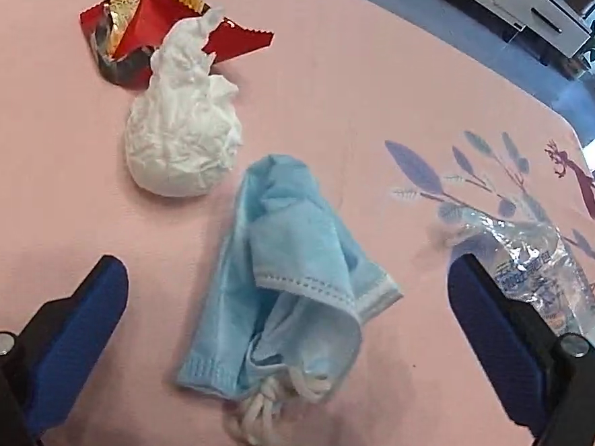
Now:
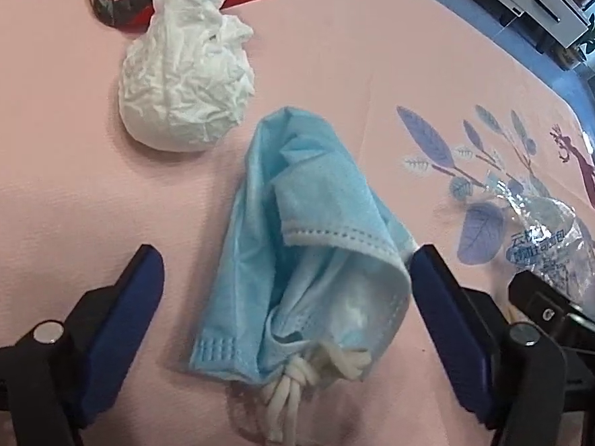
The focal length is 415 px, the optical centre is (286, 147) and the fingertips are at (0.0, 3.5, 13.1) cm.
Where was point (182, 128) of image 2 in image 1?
[179, 177]
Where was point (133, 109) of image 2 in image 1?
[138, 162]
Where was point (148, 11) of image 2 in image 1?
[147, 71]
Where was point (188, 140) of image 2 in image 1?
[186, 187]
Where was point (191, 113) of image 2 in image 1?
[187, 164]
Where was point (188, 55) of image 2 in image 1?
[181, 114]
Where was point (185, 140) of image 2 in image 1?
[184, 188]
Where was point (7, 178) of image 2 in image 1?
[29, 225]
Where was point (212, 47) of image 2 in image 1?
[202, 105]
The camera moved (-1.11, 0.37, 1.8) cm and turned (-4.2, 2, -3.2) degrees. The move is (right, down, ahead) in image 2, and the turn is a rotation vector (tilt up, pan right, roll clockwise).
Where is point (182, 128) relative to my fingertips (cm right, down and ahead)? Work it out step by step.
Same point in image 1: (179, 177)
Lens distortion: small
Corrected for the turn = (179, 177) rotated by (4.2, -2, 3.2) degrees = (163, 140)
Parallax in x = 163 - 182 = -19 px
Pixels from centre = 163 - 286 = -123 px
Depth = (focal length · move right - pixels from centre · move ahead) / parallax = (415 · (-1.11) - (-123) · 1.8) / (-19) = (-460.65 - (-221.4)) / (-19) = -239.25 / (-19) = 12.6 cm
Right of the camera = (x - centre x) · depth / focal length = (182 - 286) · 12.6 / 415 = -3.2 cm
Down from the camera = (y - centre y) · depth / focal length = (128 - 147) · 12.6 / 415 = -0.6 cm
From the fingertips = (right, down, depth) - fingertips = (-3.2, -0.6, 12.6) - (0.0, 3.5, 13.1) = (-3.2, -4.1, -0.5) cm
Would closing now pinch that exact spot? no
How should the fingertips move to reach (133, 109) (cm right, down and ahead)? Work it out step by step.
Same point in image 1: (138, 162)
Lens distortion: too large to triangulate
Depth ≈ 11.9 cm
Right of the camera ≈ -4.6 cm
Down from the camera ≈ -1.1 cm
From the fingertips = (right, down, depth) - fingertips = (-4.6, -1.1, 11.9) - (0.0, 3.5, 13.1) = (-4.6, -4.6, -1.2) cm
Would closing now pinch that exact spot? no
